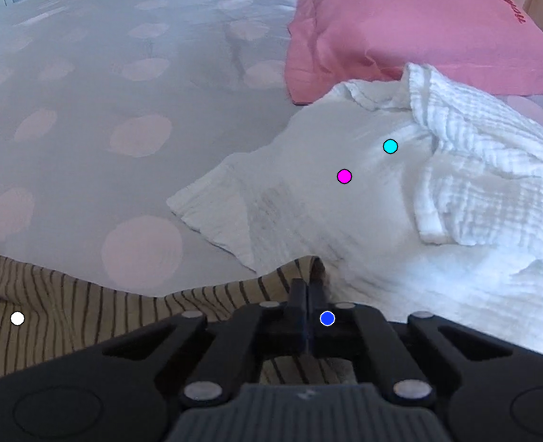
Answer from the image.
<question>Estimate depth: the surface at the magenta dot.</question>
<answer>197 millimetres.</answer>
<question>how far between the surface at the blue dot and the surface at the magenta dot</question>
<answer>115 millimetres.</answer>
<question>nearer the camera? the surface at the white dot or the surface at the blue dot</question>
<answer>The surface at the blue dot.</answer>
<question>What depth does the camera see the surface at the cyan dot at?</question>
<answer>198 millimetres.</answer>
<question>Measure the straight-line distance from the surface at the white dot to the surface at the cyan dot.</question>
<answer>325 millimetres.</answer>
